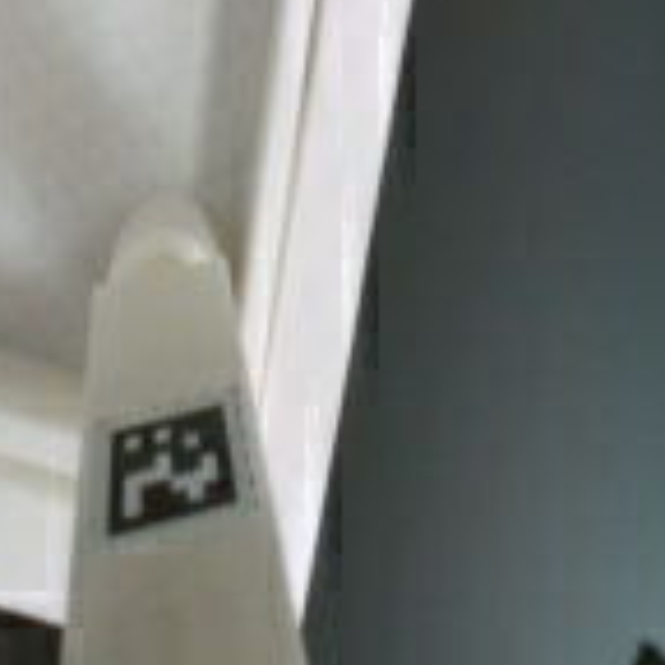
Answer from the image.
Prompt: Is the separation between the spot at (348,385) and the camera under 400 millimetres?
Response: Yes

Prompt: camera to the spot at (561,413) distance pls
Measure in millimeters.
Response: 245 millimetres

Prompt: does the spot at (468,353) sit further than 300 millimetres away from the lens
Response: No

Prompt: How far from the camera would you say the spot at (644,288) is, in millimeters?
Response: 243 millimetres

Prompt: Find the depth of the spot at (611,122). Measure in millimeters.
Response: 231 millimetres

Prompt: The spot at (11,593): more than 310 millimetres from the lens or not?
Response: No

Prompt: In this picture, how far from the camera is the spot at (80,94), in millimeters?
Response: 193 millimetres

